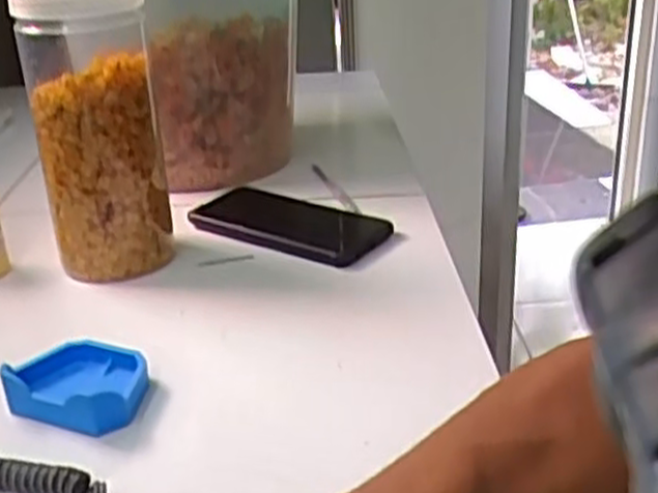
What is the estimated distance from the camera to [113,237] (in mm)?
598

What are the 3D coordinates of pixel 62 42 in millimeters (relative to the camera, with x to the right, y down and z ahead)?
(-179, -137, 552)

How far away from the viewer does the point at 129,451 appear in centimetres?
44.0

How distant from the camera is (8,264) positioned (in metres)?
0.628

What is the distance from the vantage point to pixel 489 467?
0.310 metres

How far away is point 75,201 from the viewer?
586 mm

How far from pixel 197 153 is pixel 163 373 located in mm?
323

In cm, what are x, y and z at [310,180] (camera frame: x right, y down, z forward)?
(-1.8, -6.4, 80.2)

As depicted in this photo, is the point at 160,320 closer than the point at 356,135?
Yes

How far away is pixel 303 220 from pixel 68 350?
0.284 metres

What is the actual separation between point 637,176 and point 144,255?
2.377 m

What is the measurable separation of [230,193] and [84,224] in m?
0.177

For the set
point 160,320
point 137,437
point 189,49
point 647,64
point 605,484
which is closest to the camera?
point 605,484

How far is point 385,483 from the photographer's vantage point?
309 millimetres

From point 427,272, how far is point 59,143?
28.2 centimetres

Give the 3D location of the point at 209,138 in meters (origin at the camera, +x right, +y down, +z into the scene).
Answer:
(-0.110, -0.100, 0.763)

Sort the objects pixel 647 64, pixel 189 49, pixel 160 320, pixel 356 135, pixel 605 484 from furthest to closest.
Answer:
pixel 647 64 > pixel 356 135 > pixel 189 49 > pixel 160 320 > pixel 605 484

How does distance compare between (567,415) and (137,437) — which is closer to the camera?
(567,415)

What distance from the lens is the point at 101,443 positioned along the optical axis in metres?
0.439

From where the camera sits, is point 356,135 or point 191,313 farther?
point 356,135

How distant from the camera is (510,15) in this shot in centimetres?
148.2

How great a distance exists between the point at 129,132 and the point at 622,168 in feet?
8.191

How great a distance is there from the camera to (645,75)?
2724 mm
